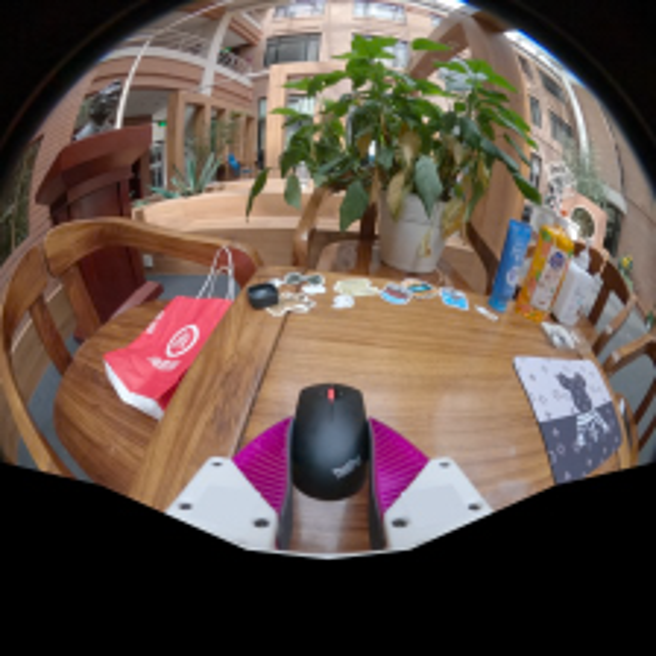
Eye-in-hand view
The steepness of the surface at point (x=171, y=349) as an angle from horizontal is 13 deg.
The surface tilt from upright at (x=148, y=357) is 69 deg.
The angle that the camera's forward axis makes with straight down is 52 deg.
